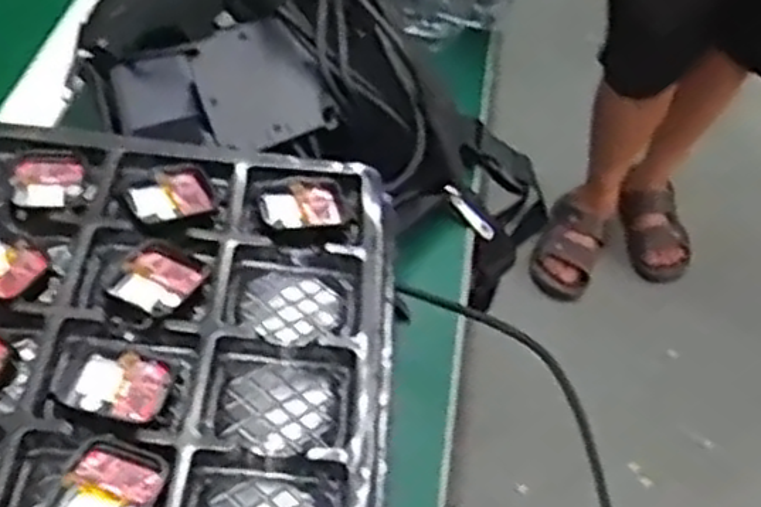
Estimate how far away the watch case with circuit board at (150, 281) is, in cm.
42.2
